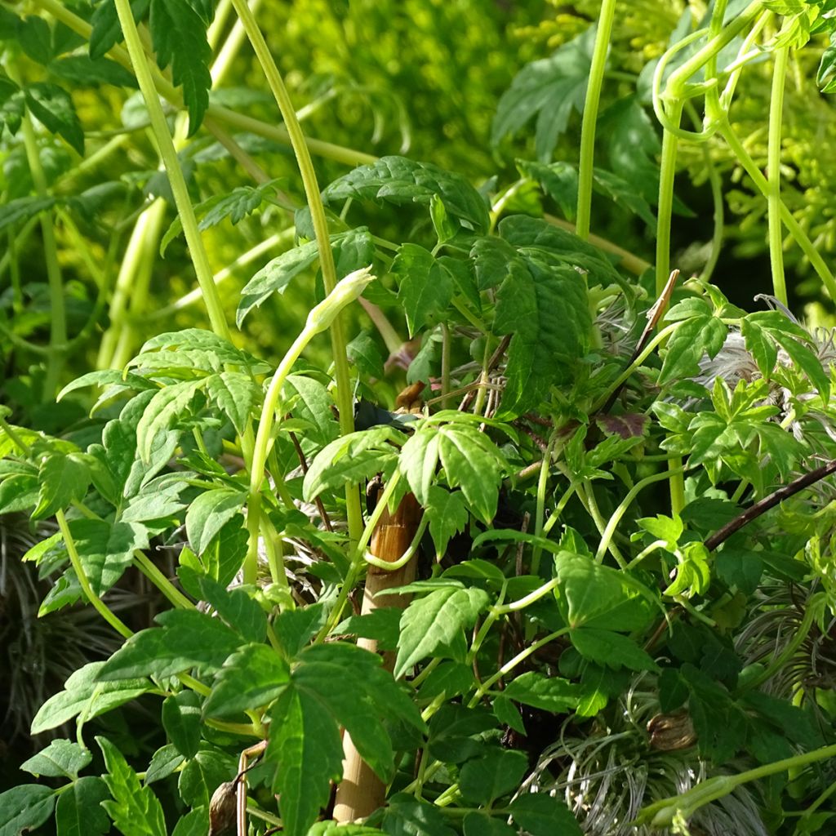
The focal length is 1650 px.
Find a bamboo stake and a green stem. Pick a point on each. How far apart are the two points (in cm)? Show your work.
Bamboo stake: at (379, 581), depth ≈ 47.3 cm
Green stem: at (272, 401), depth ≈ 44.7 cm
Gap in the image plane ≈ 5.9 cm
Depth gap = 47.3 - 44.7 = 2.6 cm
Distance = sqrt(gap in the image plane^2 + depth gap^2) = sqrt(5.9^2 + 2.6^2) = 6.4 cm
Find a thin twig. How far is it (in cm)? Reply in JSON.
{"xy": [646, 334], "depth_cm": 48.4}
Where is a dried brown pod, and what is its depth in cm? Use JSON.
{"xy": [671, 731], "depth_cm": 46.5}
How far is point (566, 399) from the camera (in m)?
0.479
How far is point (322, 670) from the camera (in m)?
0.398
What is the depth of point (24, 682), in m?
0.625
